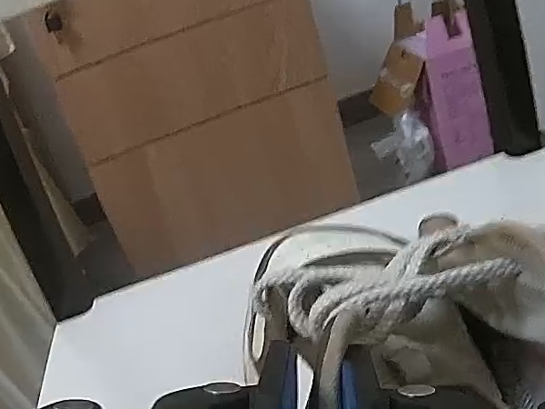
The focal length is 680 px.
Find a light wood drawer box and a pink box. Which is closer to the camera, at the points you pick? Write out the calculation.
Light wood drawer box: pixel (230, 63), depth ≈ 99.5 cm
Pink box: pixel (451, 95), depth ≈ 115.9 cm
Comparison: 99.5 < 115.9
Answer: light wood drawer box
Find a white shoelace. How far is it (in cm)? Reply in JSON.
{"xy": [406, 293], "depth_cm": 16.4}
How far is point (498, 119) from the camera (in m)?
0.448
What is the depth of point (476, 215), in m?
0.390
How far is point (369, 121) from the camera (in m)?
1.456
